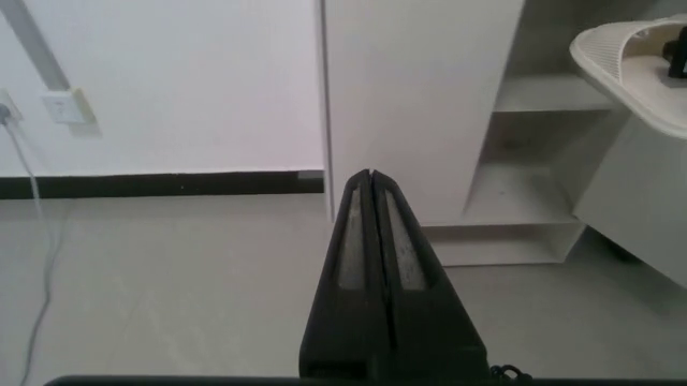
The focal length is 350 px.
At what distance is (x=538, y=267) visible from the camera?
0.638 m

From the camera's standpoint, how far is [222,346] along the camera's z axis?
0.530 meters

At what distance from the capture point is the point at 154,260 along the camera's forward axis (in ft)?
2.102

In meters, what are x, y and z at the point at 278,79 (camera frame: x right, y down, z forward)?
(-0.108, -0.202, 0.604)

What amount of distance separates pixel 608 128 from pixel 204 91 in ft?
2.080

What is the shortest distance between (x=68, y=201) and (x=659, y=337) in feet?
3.704

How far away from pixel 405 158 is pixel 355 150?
66 millimetres

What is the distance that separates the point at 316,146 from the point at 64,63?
17.47 inches

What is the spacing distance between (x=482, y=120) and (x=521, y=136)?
0.962 feet

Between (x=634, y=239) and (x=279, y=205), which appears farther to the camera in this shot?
(x=279, y=205)

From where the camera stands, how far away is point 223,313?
1.861ft

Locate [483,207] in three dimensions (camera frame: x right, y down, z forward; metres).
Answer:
(0.231, 0.018, 0.566)

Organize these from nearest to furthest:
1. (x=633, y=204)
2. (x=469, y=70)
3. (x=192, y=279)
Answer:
(x=469, y=70) < (x=633, y=204) < (x=192, y=279)

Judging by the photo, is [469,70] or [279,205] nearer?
[469,70]

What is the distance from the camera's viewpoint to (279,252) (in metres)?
0.647

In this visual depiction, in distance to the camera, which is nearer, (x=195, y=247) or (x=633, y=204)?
(x=633, y=204)

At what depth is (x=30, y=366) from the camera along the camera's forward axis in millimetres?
519

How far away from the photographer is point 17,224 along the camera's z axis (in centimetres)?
70.2

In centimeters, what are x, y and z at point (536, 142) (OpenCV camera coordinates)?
(36.6, -10.2, 65.1)

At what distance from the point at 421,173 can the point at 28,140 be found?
736 mm

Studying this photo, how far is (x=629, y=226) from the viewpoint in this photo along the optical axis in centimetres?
48.4

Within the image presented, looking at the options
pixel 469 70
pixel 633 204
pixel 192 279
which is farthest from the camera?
pixel 192 279

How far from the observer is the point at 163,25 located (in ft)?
1.793
